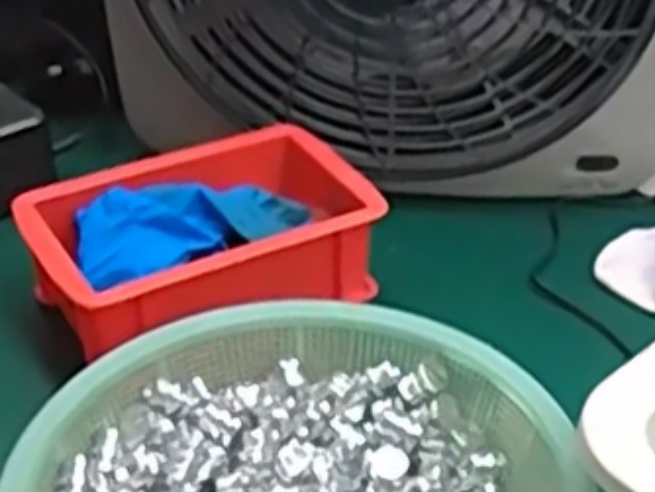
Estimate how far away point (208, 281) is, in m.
0.50
